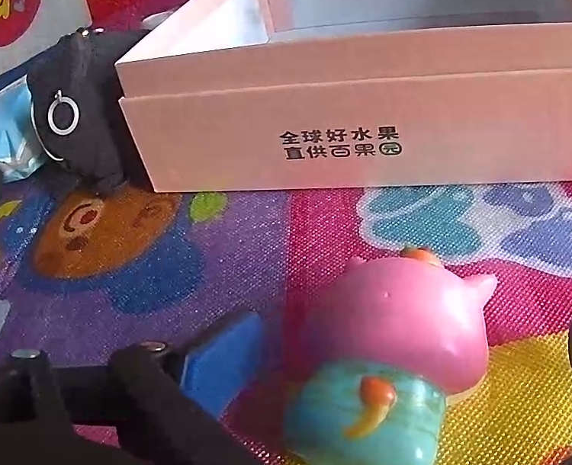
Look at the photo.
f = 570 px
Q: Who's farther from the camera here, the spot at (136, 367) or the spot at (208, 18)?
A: the spot at (208, 18)
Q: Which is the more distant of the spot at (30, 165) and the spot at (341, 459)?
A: the spot at (30, 165)
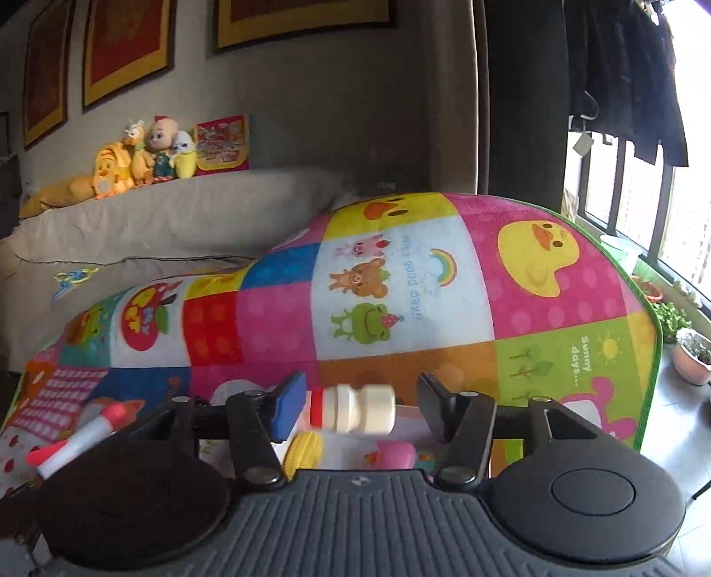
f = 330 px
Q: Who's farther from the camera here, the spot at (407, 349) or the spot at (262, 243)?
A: the spot at (262, 243)
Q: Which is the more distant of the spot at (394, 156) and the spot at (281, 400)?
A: the spot at (394, 156)
